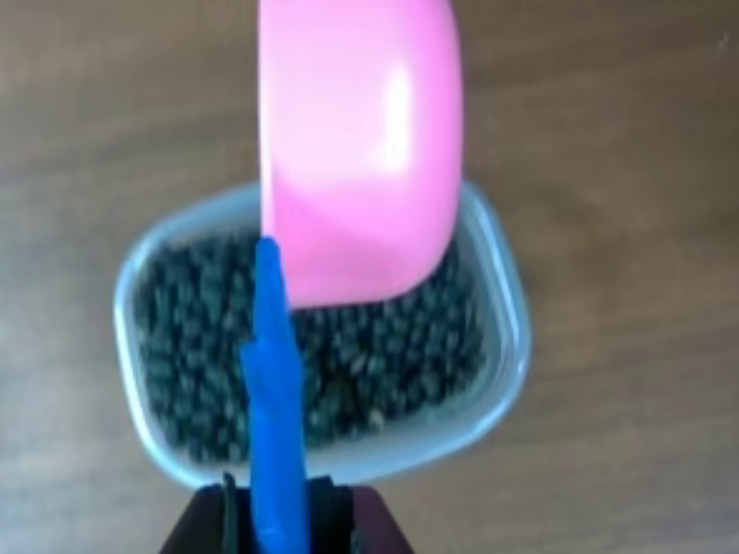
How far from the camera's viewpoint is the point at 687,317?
0.393 metres

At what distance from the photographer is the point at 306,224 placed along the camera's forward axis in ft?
0.433

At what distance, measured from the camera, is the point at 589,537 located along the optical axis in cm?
38.1

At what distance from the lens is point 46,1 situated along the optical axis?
1.388ft

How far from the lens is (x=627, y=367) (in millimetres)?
390

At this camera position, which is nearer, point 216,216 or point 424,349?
point 216,216

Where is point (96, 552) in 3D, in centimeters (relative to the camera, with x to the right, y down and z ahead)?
(-13.1, 13.1, 38.3)

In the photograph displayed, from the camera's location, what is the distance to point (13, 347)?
15.64 inches

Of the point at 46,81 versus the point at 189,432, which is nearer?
the point at 189,432

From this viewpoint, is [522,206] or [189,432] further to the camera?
[522,206]

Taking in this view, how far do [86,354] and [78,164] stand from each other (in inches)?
3.90

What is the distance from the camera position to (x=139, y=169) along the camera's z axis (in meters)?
0.409

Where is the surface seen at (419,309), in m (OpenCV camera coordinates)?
(0.021, 0.014, 0.359)

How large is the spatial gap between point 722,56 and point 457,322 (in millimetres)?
193

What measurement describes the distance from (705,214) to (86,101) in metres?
0.315

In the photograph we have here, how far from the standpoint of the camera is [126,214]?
405 millimetres

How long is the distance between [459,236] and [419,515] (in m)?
0.130

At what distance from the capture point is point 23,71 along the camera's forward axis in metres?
0.418

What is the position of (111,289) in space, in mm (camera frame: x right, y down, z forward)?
(-130, 6, 400)

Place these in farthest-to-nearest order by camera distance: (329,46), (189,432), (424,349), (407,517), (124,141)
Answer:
(124,141), (407,517), (424,349), (189,432), (329,46)

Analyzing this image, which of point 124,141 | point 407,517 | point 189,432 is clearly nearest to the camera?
point 189,432

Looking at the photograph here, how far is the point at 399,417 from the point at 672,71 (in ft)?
0.718

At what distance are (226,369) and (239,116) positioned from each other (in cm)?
14.8
